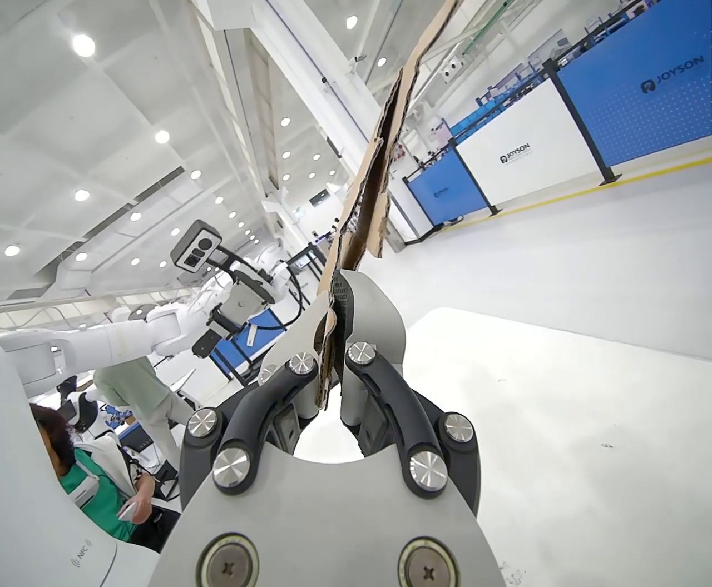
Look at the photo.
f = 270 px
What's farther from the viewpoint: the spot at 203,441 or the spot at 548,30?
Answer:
spot at 548,30
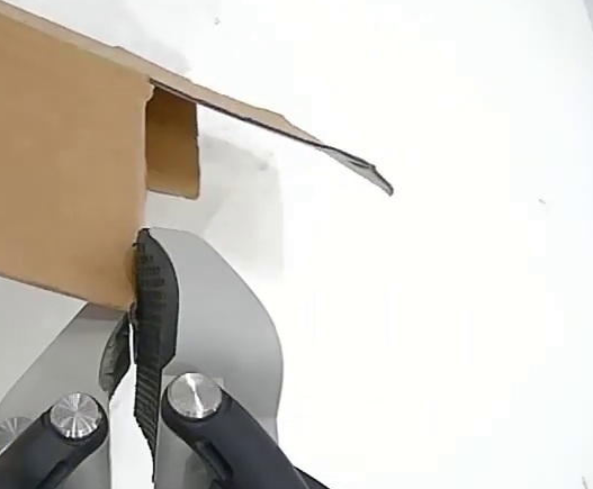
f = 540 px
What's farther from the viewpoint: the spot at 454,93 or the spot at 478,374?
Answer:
spot at 454,93
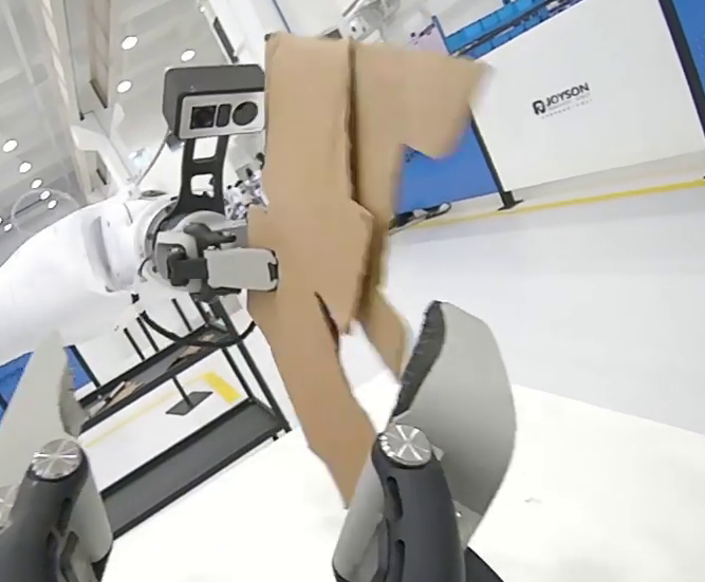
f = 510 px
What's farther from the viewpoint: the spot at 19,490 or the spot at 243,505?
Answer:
spot at 243,505
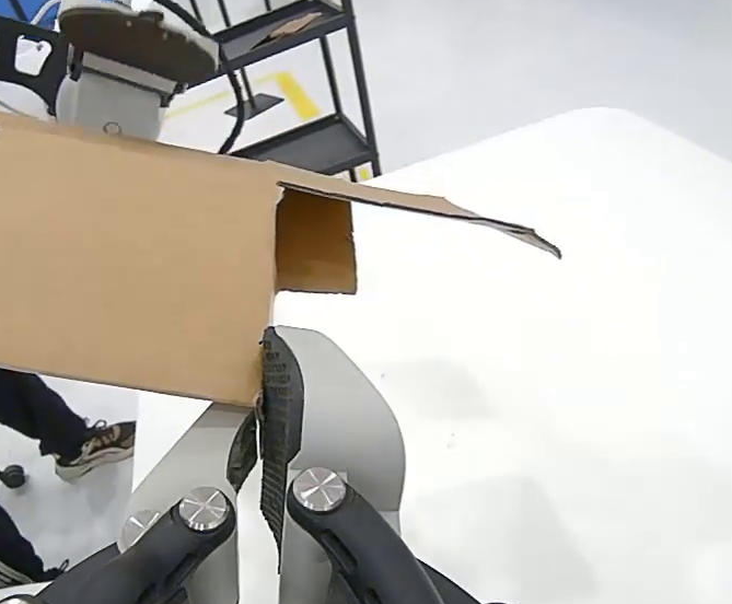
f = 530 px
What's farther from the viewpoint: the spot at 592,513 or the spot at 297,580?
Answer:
spot at 592,513
